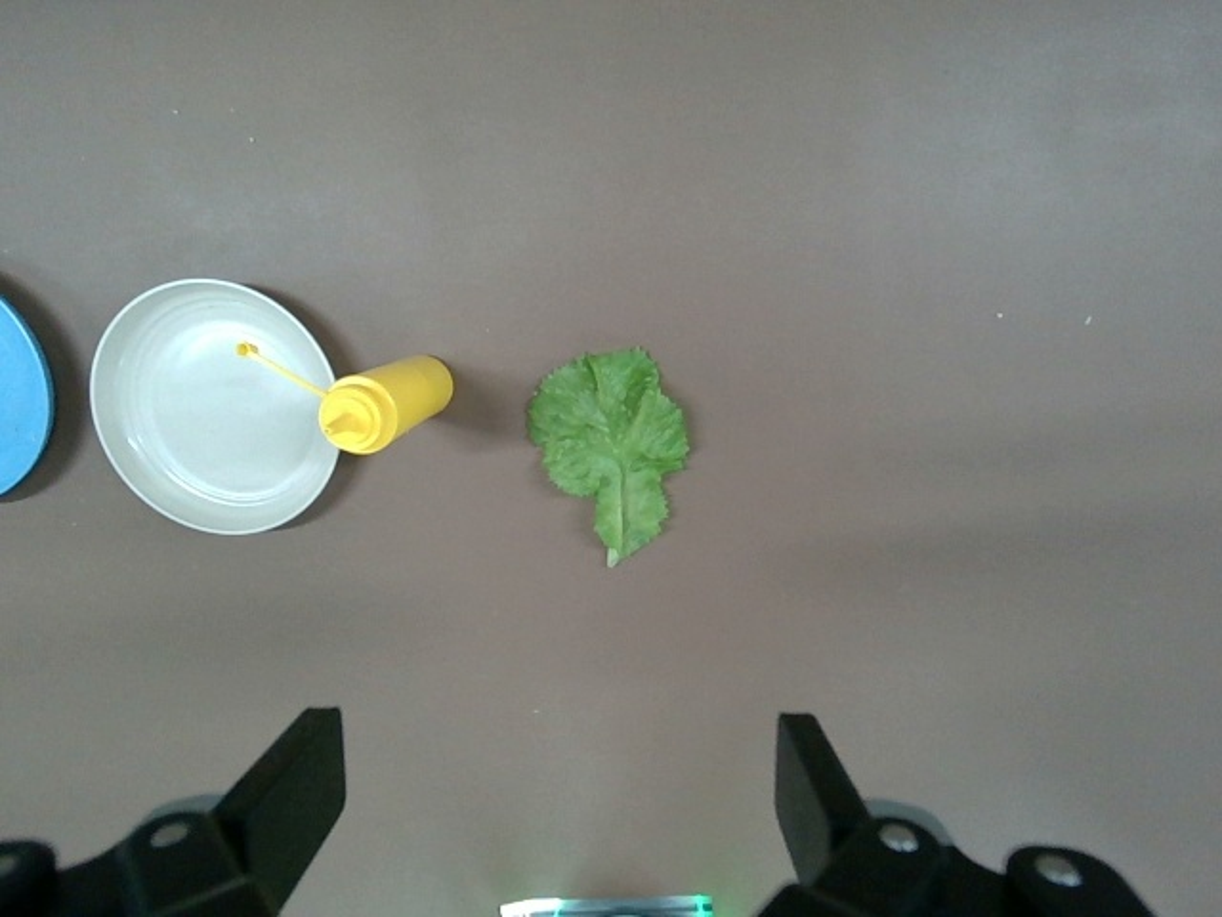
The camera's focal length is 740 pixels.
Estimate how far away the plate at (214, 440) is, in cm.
58.1
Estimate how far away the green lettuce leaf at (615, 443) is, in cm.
57.3
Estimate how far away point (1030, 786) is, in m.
0.632
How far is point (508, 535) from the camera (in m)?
0.604
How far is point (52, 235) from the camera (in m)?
0.566
